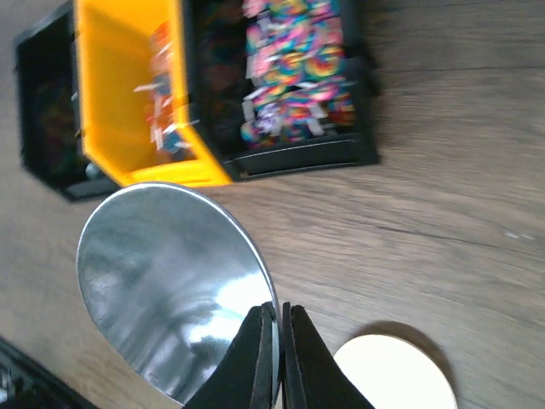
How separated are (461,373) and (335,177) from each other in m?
0.161

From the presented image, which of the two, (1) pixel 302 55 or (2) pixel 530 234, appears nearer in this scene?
(2) pixel 530 234

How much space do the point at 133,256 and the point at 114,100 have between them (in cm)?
23.8

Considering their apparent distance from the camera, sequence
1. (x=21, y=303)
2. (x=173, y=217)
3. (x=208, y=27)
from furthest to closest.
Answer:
1. (x=21, y=303)
2. (x=208, y=27)
3. (x=173, y=217)

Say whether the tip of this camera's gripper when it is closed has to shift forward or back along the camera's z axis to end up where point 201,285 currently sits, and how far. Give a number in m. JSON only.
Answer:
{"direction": "forward", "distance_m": 0.029}

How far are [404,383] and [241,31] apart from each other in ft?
0.995

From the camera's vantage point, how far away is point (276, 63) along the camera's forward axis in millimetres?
260

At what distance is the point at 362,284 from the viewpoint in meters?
0.253

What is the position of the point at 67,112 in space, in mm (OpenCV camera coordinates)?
(-250, -113, 405)

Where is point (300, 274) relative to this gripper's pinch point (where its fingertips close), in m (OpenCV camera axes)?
(0.023, 0.024, 0.184)

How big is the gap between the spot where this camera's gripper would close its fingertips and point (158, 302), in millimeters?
57

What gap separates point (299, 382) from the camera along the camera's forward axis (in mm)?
57

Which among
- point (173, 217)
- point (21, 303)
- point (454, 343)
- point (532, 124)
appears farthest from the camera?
point (21, 303)

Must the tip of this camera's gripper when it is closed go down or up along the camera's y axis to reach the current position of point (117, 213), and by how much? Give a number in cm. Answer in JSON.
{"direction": "up", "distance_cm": 3.1}

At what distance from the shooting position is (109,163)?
0.983 feet

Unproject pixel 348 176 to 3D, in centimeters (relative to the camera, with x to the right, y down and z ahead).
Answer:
(6.0, -2.1, 25.5)

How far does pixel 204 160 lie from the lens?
257 millimetres

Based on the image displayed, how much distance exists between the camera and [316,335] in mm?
71

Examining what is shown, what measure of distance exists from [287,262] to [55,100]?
0.341 m

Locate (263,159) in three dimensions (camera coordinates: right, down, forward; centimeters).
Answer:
(-0.5, -3.3, 24.5)

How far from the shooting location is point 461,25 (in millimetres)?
214

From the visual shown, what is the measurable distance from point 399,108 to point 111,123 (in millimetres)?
248

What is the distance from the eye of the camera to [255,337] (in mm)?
71

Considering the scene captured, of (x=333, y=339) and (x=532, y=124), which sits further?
(x=333, y=339)

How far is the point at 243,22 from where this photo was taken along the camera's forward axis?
0.280 metres

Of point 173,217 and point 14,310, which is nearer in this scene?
point 173,217

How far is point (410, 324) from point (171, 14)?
280mm
